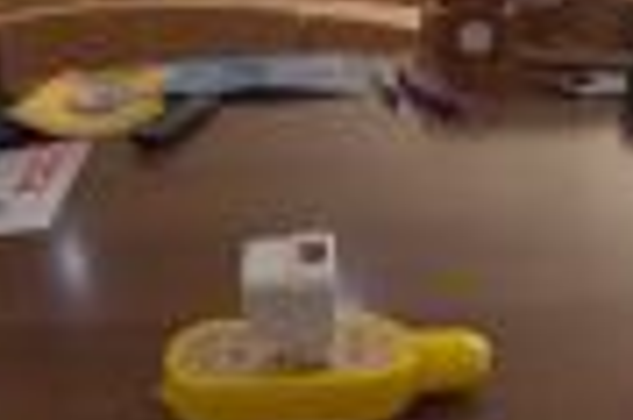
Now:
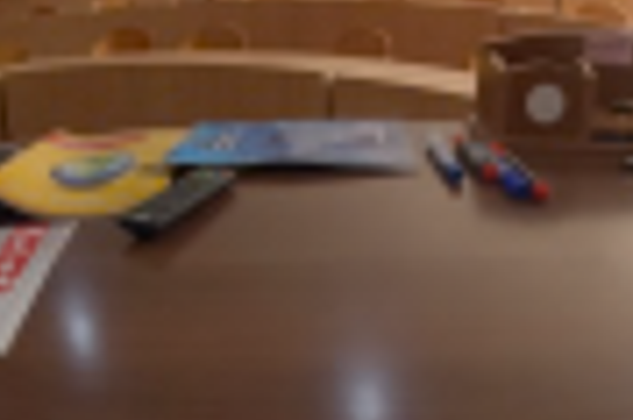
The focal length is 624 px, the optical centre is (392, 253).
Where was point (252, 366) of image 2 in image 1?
[228, 225]
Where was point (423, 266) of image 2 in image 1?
[358, 161]
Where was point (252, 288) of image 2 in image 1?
[229, 177]
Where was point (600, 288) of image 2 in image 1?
[492, 176]
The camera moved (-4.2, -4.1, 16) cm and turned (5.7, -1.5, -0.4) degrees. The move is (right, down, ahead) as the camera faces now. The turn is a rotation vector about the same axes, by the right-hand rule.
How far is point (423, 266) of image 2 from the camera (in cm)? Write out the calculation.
Same point in image 1: (358, 161)
Lens distortion: small
With the camera's turn undone = (358, 161) rotated by (-5.7, 1.5, 0.4) degrees = (375, 224)
Disparity in x = 375 − 423 = -48 px
Pixels from centre = 375 − 392 = -17 px
Depth = (focal length × move right − pixels from centre × move ahead) ÷ disparity = (624 × (-4.2) − (-17) × 16) ÷ (-48) = (-2620.8 − (-272)) ÷ (-48) = -2348.8 ÷ (-48) = 48.9 cm
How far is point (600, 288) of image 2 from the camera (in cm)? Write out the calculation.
Same point in image 1: (492, 176)
Lens distortion: too large to triangulate
Depth ≈ 45.6 cm
